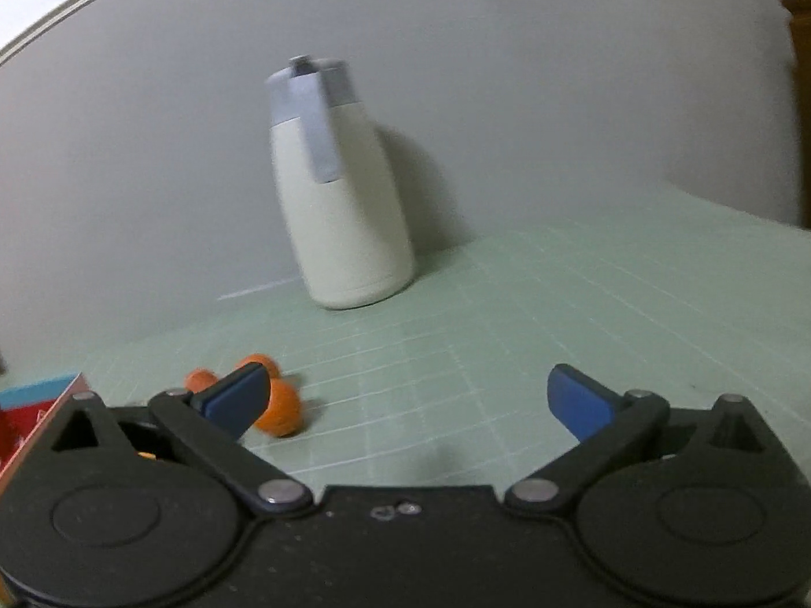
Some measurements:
Where would the small orange fruit at (280, 419) land, bottom or top, once the image is given a quarter-turn clockwise? top
If a printer prints this photo starting from its top edge, which of the tall cream jug or the small orange fruit at (280, 419) gets printed first? the tall cream jug
Once the picture is rotated 180 degrees, which would have the larger top-origin y pixel value, the small orange fruit at (280, 419) or the tall cream jug? the tall cream jug
